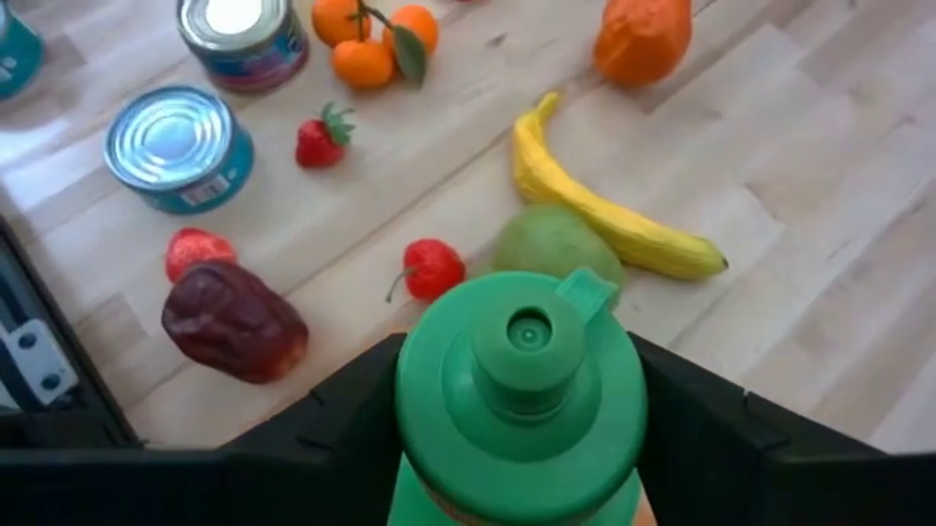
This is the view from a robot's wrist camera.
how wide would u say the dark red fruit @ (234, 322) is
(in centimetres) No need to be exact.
Looks like 5 cm.
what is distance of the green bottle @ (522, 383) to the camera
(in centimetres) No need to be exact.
About 7 cm.
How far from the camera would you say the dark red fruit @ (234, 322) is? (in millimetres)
Estimated at 254 mm.
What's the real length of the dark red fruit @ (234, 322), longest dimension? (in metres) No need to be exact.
around 0.08 m
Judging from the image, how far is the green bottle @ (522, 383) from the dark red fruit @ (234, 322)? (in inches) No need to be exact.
It's about 9 in.
